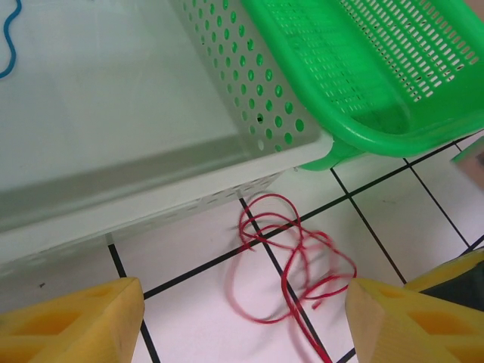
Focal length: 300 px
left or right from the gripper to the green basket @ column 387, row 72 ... right
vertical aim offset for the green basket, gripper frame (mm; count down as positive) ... -32
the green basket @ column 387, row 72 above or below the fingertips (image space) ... above
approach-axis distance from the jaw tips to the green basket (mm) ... 320
